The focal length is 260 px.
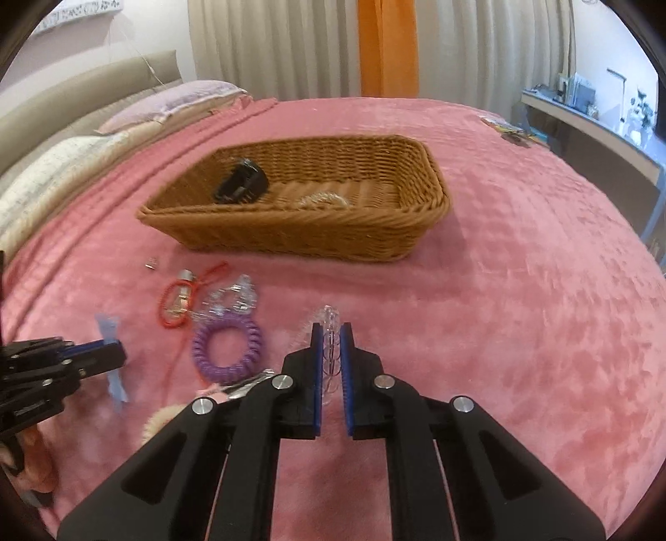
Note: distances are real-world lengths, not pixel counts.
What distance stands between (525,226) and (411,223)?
0.655ft

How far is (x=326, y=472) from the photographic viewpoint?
102 mm

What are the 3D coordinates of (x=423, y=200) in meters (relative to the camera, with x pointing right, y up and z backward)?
(0.076, 0.058, -0.197)

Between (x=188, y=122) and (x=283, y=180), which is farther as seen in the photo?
(x=188, y=122)

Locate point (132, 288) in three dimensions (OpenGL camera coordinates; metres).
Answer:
(-0.212, -0.019, -0.212)

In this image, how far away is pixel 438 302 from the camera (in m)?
0.18

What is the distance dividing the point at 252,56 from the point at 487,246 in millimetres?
2206

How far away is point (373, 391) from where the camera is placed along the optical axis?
0.08 meters

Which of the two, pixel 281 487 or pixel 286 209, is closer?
pixel 281 487

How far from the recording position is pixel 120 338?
16.6 centimetres

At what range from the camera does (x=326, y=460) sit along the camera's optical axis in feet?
0.35

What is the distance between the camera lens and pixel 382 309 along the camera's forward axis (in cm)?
17.7

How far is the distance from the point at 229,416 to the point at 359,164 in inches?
11.76

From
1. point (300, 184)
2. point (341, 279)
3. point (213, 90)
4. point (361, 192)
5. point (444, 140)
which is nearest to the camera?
point (341, 279)

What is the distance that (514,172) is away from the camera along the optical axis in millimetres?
352

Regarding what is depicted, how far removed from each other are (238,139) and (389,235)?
0.60 m

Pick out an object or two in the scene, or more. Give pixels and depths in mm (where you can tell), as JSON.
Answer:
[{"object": "clear bead bracelet", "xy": [329, 332]}, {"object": "wicker basket", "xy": [299, 233], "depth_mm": 192}]

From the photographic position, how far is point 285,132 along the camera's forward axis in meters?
0.58
